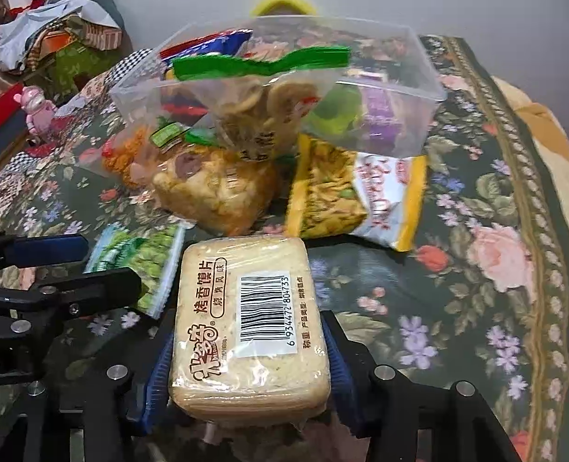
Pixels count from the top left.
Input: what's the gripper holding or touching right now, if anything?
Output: it's got a packaged snack with chinese writing and a barcode between its fingers.
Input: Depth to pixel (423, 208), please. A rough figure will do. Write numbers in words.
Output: seventeen centimetres
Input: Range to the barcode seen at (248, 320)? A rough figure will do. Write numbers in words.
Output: nine centimetres
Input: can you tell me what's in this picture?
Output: a black gripper is around a packaged snack with chinese writing on it, with more snack packets and a clear plastic box on a dark floral cloth behind it.
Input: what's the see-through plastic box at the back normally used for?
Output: storing or holding things
